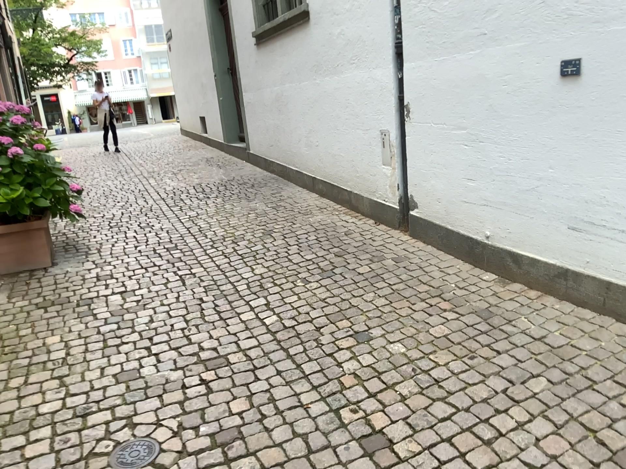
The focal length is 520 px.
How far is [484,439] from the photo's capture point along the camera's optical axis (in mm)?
1930

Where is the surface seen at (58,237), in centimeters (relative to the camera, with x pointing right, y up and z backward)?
(-238, -2, -495)

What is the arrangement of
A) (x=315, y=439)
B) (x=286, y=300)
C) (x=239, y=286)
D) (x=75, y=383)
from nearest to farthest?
(x=315, y=439)
(x=75, y=383)
(x=286, y=300)
(x=239, y=286)

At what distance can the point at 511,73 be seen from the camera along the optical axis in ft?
9.30

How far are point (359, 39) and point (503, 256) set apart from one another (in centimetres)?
224

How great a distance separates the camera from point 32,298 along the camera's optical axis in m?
3.61

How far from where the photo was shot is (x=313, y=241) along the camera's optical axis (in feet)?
13.9

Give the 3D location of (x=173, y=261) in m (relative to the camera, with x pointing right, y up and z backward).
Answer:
(-1.07, -0.21, -4.14)

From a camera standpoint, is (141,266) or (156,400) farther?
(141,266)

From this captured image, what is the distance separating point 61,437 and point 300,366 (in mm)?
1081

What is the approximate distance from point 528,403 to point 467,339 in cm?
52

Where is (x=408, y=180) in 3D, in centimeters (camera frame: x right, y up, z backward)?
(78, 42, -400)

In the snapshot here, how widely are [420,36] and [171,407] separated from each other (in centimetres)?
279

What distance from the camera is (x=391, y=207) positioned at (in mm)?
4320

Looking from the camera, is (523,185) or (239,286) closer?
(523,185)

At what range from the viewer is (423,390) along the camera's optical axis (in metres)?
2.24

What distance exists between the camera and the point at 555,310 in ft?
8.94

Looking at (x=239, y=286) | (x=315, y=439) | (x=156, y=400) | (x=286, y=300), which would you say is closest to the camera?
(x=315, y=439)

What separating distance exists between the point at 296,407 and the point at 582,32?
2172mm

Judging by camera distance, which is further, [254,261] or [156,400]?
[254,261]

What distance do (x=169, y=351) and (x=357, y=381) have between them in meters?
1.05

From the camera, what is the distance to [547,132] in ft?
8.84

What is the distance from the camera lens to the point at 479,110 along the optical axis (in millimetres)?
3105
